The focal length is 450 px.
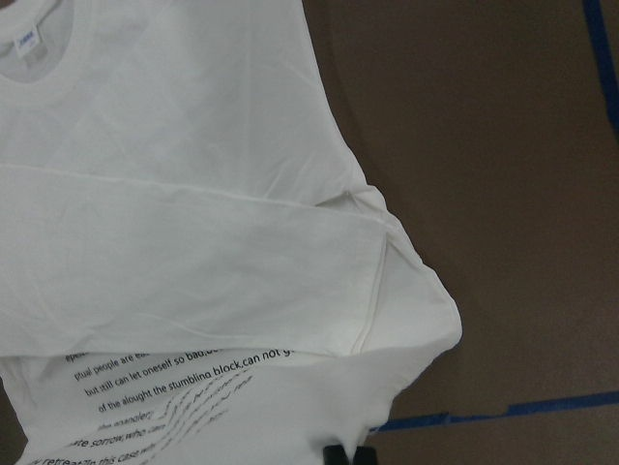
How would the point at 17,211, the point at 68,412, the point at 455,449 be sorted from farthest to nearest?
the point at 68,412
the point at 17,211
the point at 455,449

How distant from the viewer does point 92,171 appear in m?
0.433

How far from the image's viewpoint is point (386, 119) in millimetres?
349

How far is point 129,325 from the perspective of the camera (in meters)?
0.458

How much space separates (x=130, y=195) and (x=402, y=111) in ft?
0.860

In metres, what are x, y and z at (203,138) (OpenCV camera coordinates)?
(-0.094, -0.081, 0.391)

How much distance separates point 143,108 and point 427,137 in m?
0.250

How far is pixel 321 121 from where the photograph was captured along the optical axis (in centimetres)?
35.9

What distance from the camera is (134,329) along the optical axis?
457mm

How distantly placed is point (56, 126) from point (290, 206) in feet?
0.818

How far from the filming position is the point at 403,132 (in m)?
0.348

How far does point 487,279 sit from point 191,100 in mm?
287

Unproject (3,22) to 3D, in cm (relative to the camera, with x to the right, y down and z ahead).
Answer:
(-29.6, -20.0, 42.7)

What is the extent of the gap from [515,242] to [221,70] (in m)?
0.273

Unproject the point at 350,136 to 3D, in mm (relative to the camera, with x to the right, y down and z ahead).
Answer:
(32, -76, 360)

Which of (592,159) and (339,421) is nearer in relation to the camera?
(339,421)

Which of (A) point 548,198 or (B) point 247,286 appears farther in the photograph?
(B) point 247,286

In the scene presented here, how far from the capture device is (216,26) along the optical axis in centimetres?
36.6

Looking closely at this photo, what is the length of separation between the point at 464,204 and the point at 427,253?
4.8 centimetres

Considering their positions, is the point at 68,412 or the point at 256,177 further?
the point at 68,412

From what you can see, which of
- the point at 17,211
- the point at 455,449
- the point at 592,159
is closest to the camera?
the point at 592,159

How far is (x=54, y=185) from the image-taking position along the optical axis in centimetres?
44.8

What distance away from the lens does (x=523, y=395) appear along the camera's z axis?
0.363m
